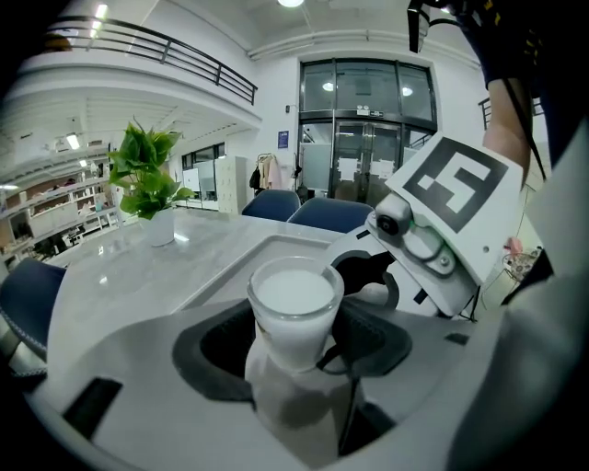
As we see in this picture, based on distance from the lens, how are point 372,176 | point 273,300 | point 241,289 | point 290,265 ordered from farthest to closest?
point 372,176
point 241,289
point 290,265
point 273,300

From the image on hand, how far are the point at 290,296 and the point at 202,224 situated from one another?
548 mm

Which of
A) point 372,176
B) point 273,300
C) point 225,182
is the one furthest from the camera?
point 225,182

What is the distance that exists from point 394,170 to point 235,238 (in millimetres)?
3791

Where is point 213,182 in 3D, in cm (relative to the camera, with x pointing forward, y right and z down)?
(454.5, -296.5, -180.9)

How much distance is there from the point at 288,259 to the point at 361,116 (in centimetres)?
399.8

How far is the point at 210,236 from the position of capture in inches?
14.77

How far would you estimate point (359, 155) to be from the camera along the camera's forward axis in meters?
2.953

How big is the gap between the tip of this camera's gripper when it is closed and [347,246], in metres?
0.062

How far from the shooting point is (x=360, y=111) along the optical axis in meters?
2.489

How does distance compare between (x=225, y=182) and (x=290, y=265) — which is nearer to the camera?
(x=290, y=265)

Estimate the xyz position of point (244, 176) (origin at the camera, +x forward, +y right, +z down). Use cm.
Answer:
(373.3, -144.9, -160.8)

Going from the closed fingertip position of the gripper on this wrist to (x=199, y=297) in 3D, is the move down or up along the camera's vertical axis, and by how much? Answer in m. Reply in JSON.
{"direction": "down", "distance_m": 0.029}

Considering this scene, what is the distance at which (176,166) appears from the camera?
4.527 m

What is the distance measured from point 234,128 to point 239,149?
2.237 ft

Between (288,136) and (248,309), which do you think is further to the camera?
(288,136)

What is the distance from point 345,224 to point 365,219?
7.9cm

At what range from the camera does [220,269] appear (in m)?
0.240

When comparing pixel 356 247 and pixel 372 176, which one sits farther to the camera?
pixel 372 176

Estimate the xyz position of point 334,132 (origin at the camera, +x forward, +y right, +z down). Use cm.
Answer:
(294.7, 99.6, -245.4)

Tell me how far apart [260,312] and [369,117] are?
4046 mm

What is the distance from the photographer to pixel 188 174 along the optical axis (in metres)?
4.401

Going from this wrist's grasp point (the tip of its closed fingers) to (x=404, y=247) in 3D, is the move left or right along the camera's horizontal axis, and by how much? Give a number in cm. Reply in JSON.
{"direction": "right", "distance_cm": 7.5}

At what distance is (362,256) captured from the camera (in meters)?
0.119

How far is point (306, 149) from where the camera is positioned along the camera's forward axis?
10.833 ft

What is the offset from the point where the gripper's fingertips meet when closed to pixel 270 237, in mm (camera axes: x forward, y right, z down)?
(207, -64, -39)

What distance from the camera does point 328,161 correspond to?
3.234 metres
